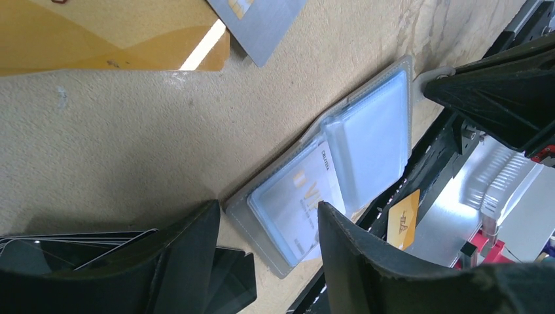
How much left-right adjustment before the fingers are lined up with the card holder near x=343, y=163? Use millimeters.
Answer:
right by 50 mm
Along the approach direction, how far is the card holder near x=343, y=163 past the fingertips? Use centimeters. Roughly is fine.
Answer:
4 cm
